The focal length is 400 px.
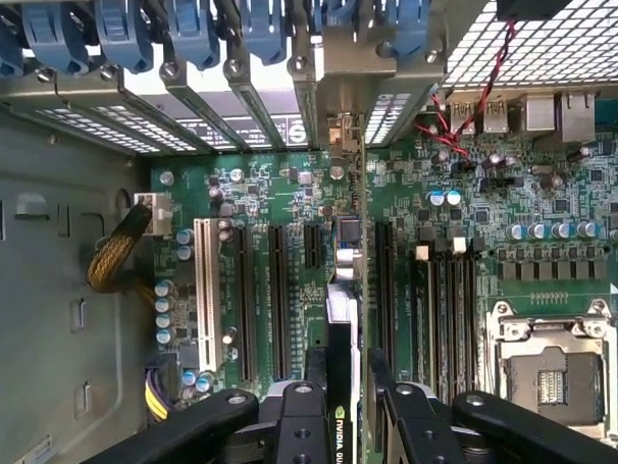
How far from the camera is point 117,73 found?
12.7 cm

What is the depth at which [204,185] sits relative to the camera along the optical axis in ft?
0.773

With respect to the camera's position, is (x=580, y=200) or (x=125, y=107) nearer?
(x=125, y=107)

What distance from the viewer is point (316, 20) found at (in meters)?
0.117

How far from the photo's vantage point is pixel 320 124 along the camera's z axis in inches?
7.00

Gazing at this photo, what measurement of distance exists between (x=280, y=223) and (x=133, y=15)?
13.7cm

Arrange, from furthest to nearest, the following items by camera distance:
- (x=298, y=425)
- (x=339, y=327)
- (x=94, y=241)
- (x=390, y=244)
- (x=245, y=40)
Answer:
1. (x=390, y=244)
2. (x=94, y=241)
3. (x=339, y=327)
4. (x=245, y=40)
5. (x=298, y=425)

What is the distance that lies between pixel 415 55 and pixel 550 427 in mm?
106

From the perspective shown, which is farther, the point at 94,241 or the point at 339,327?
the point at 94,241

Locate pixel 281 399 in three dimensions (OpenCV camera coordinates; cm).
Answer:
(-0.7, 4.5, 10.8)

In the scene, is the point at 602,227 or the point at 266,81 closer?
the point at 266,81

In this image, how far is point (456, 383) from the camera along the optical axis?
0.230 metres

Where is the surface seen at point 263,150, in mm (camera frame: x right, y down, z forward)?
(-26, -46, 231)

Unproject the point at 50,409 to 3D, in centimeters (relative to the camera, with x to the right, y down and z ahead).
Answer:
(-10.4, 7.1, 16.1)

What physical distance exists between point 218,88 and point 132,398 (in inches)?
6.95

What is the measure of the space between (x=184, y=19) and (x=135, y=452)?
105mm

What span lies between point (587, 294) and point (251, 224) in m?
0.199

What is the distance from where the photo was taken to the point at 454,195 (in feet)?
0.726

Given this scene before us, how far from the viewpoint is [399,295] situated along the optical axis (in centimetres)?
23.3

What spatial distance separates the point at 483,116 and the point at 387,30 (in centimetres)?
12.1

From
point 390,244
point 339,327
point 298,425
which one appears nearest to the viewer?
point 298,425

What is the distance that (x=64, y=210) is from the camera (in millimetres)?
173

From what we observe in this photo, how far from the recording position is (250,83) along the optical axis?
5.19 inches
